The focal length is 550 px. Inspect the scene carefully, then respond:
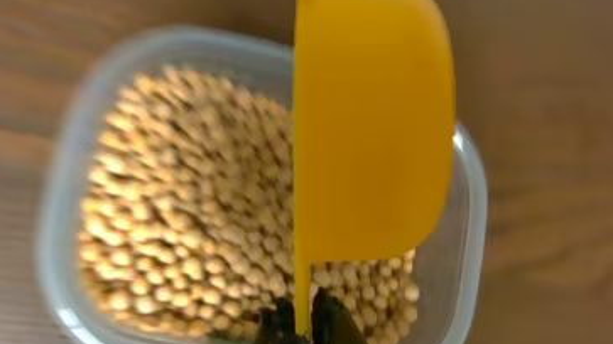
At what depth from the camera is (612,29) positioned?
1.196 feet

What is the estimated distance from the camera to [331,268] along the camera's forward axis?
22.1cm

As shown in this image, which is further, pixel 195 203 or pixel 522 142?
pixel 522 142

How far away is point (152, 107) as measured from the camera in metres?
0.194

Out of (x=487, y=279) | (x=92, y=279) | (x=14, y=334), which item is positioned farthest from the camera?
(x=487, y=279)

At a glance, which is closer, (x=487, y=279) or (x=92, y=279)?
(x=92, y=279)

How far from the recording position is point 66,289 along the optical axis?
170 mm

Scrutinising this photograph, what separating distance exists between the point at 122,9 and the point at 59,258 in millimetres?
132

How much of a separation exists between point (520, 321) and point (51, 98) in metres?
0.272

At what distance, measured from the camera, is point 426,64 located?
10.0 centimetres

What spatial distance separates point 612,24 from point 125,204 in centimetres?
33.7

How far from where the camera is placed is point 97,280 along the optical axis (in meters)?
0.178

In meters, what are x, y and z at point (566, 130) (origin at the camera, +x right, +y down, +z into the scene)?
(0.160, -0.026, 0.341)

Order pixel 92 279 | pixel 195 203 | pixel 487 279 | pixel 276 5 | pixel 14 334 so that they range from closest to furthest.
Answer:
pixel 92 279
pixel 195 203
pixel 14 334
pixel 276 5
pixel 487 279

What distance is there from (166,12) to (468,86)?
6.83 inches

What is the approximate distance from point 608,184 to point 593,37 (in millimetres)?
96

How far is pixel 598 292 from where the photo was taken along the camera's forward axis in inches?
13.27

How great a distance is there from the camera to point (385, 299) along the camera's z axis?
0.227m

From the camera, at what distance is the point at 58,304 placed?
16.7cm

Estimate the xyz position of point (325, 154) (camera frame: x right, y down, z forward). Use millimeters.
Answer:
(3, -3, 95)

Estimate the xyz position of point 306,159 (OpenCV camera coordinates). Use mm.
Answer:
(0, -2, 95)

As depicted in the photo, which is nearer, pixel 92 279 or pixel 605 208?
pixel 92 279

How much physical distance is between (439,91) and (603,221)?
0.294 meters
